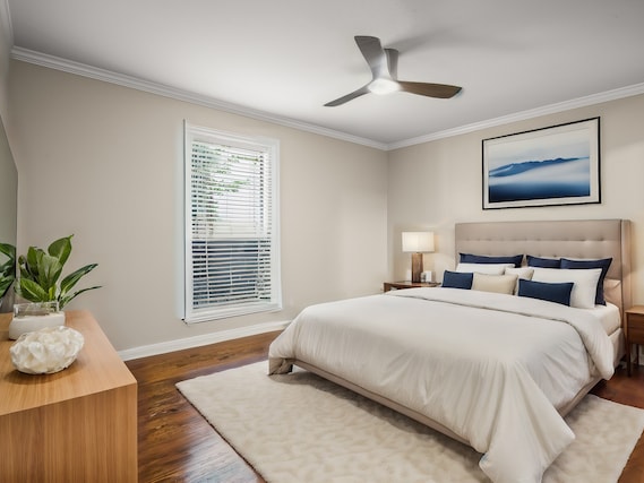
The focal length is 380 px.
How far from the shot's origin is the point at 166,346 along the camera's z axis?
3.77m

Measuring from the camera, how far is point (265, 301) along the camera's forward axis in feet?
14.9

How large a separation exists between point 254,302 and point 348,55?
2821mm

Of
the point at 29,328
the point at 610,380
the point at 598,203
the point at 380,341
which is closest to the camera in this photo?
the point at 29,328

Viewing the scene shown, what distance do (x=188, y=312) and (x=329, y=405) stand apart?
1.97m

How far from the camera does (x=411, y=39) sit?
2.72 m

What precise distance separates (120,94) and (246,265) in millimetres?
2082

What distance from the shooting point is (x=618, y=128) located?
3.61 m

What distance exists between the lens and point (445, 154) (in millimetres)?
5060

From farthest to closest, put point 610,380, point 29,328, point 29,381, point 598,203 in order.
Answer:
point 598,203, point 610,380, point 29,328, point 29,381

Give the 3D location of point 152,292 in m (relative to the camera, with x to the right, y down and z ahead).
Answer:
(-1.64, 0.49, 3.70)

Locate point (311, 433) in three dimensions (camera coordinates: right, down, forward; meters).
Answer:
(-0.06, 1.14, 2.22)

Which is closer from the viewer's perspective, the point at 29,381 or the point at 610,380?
the point at 29,381

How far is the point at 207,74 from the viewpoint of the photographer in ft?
11.0

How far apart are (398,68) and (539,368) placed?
257 cm

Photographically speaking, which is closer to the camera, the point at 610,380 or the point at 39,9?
the point at 39,9

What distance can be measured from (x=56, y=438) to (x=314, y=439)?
1.39 metres

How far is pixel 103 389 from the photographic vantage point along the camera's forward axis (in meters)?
1.21

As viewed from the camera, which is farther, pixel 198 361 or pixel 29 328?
pixel 198 361

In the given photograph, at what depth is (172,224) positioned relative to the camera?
383 centimetres

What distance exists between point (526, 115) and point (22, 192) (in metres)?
4.98

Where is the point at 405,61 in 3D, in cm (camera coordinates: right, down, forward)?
(70, -149, 309)

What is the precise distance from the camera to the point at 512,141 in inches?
173
